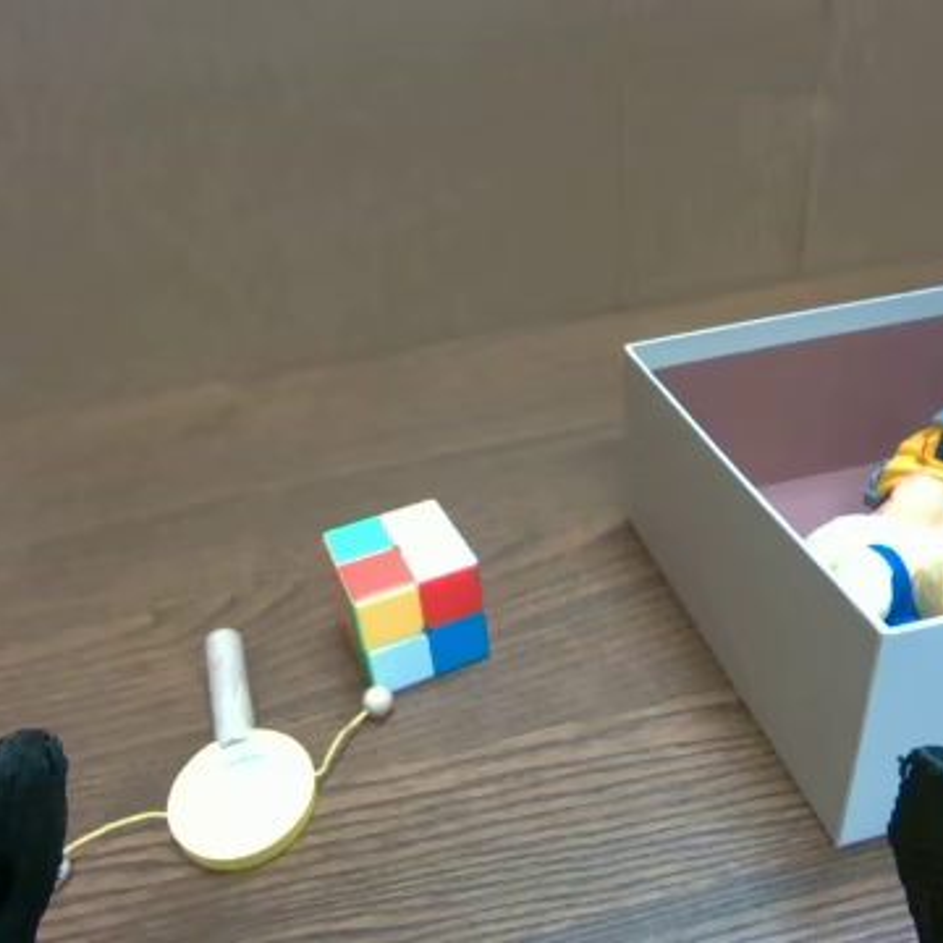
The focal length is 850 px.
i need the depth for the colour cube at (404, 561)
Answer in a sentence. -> Its depth is about 0.324 meters.
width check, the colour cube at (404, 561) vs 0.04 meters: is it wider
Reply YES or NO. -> YES
